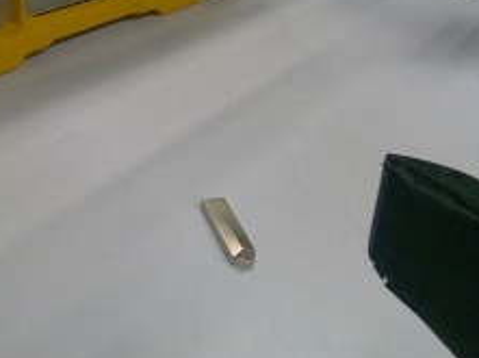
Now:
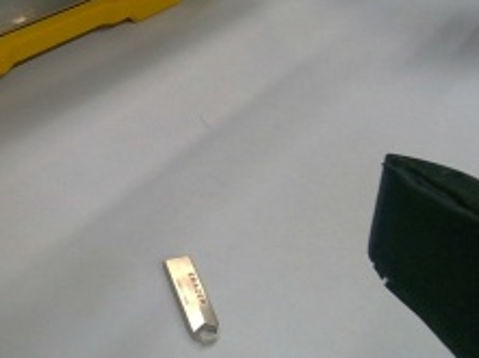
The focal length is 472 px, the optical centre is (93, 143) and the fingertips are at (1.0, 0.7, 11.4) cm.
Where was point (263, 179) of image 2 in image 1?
[285, 142]
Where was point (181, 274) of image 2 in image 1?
[218, 212]
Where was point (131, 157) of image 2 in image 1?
[164, 120]
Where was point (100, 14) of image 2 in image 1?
[131, 3]
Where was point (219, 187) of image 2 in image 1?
[247, 147]
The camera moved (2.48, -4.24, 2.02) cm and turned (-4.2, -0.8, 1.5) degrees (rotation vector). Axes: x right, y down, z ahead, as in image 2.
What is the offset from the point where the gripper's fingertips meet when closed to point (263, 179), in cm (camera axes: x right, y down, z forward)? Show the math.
Same point in image 1: (285, 142)
Lens distortion: small
Without the rotation = (285, 142) rotated by (4.2, 0.8, -1.5) degrees = (293, 102)
Disparity in y = 102 − 179 = -77 px
Pixels from centre = 102 − 143 = -41 px
Depth = (focal length × move down − pixels from centre × move ahead) ÷ disparity = (472 × (-4.24) − (-41) × 2.02) ÷ (-77) = (-2001.28 − (-82.82)) ÷ (-77) = -1918.46 ÷ (-77) = 24.9 cm
Right of the camera = (x − centre x) × depth ÷ focal length = (263 − 93) × 24.9 ÷ 472 = 9.0 cm
Down from the camera = (y − centre y) × depth ÷ focal length = (179 − 143) × 24.9 ÷ 472 = 1.9 cm
From the fingertips = (right, down, depth) − fingertips = (9.0, 1.9, 24.9) − (1.0, 0.7, 11.4) = (8.0, 1.2, 13.5) cm
Between the fingers? no
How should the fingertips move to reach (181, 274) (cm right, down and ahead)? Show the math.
Same point in image 1: (218, 212)
Lens distortion: small
Without the rotation = (218, 212) rotated by (4.2, 0.8, -1.5) degrees = (225, 174)
Disparity in y = 174 − 274 = -100 px
Pixels from centre = 174 − 143 = 31 px
Depth = (focal length × move down − pixels from centre × move ahead) ÷ disparity = (472 × (-4.24) − 31 × 2.02) ÷ (-100) = (-2001.28 − 62.62) ÷ (-100) = -2063.9 ÷ (-100) = 20.6 cm
Right of the camera = (x − centre x) × depth ÷ focal length = (181 − 93) × 20.6 ÷ 472 = 3.8 cm
Down from the camera = (y − centre y) × depth ÷ focal length = (274 − 143) × 20.6 ÷ 472 = 5.7 cm
From the fingertips = (right, down, depth) − fingertips = (3.8, 5.7, 20.6) − (1.0, 0.7, 11.4) = (2.8, 5.0, 9.2) cm
Between the fingers? no
